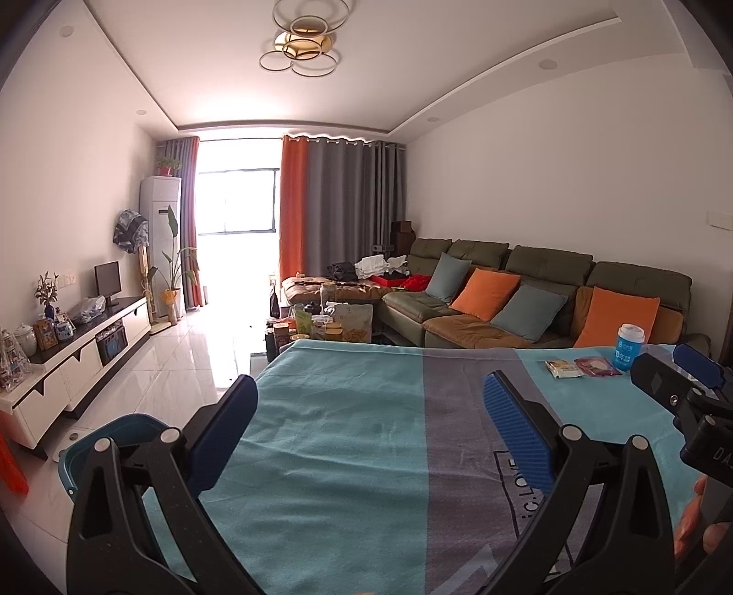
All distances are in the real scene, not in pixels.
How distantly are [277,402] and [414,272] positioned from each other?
253.1cm

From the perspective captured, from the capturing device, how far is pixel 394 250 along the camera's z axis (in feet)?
11.30

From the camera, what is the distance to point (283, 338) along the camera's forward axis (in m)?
1.04

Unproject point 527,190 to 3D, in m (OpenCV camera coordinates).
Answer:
(1.173, -0.768, 1.745)

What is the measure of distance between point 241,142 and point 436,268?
9.261 feet

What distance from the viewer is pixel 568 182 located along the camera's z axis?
138.2 centimetres

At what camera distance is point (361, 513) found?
15.5 centimetres

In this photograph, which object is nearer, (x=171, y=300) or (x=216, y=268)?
(x=171, y=300)

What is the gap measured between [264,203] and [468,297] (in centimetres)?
271.4

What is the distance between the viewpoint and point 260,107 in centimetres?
227.0

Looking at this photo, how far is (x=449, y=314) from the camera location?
1.78 m

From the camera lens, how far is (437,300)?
6.888ft

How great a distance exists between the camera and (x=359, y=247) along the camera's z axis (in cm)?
358.0

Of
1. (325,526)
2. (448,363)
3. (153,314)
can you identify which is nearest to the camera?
(325,526)

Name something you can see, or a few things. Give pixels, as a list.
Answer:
- white TV cabinet (69,366)
- blue bin (110,435)
- pale packet (564,369)

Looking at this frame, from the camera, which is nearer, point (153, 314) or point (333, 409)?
point (333, 409)

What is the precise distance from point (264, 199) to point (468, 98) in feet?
8.58

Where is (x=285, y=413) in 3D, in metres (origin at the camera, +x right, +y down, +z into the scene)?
(-0.086, 0.124, 0.264)
